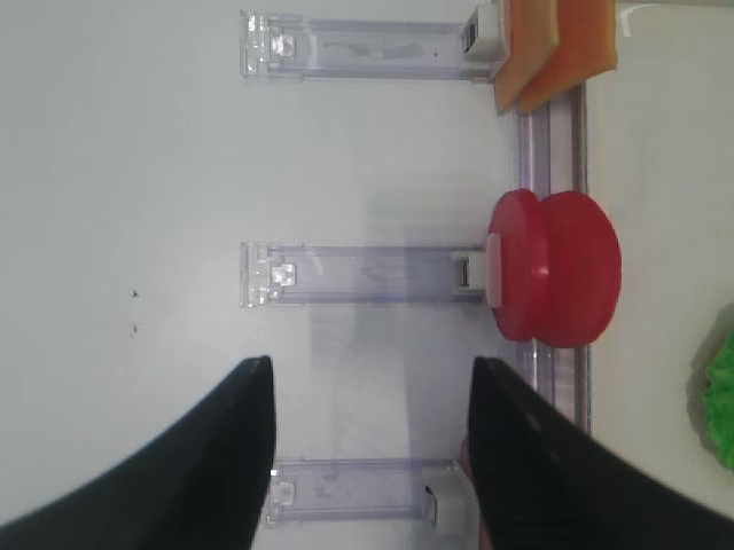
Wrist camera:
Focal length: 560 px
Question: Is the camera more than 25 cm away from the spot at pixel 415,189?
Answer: Yes.

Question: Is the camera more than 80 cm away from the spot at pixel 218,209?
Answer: No.

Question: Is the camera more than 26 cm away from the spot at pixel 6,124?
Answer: Yes.

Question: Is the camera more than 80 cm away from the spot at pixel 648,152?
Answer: No.

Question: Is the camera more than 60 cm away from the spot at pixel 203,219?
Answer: No.

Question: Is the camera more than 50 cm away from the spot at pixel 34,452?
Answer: No.

